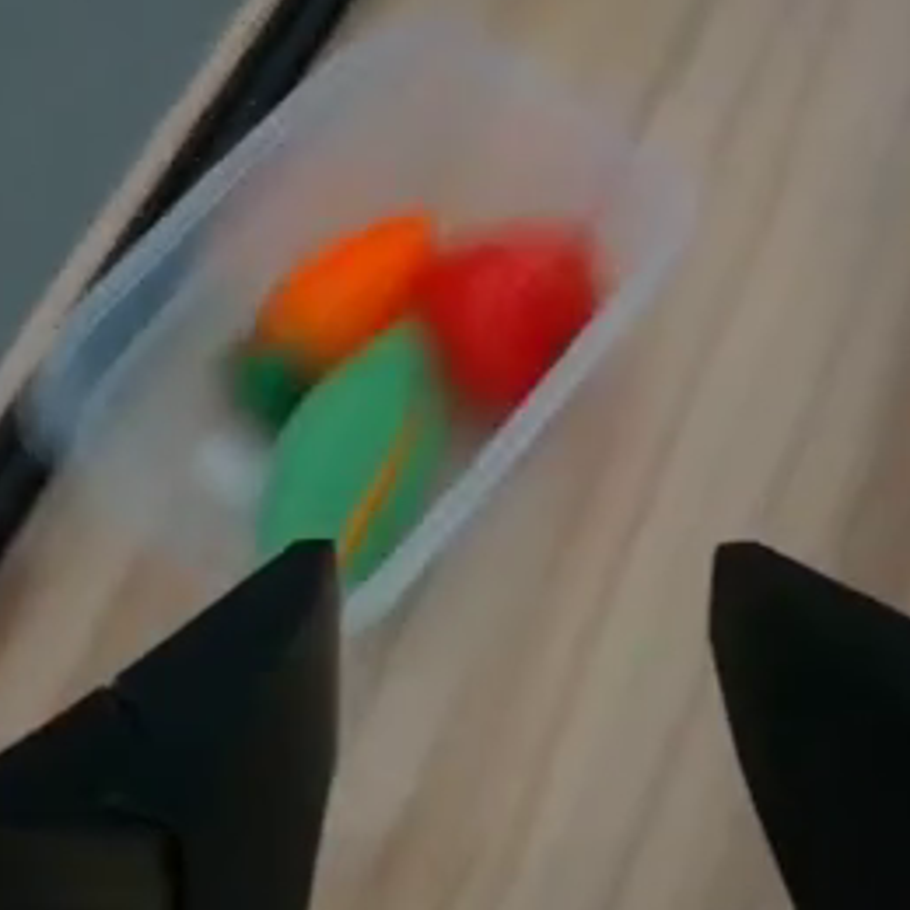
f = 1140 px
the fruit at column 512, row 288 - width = 6.0 centimetres
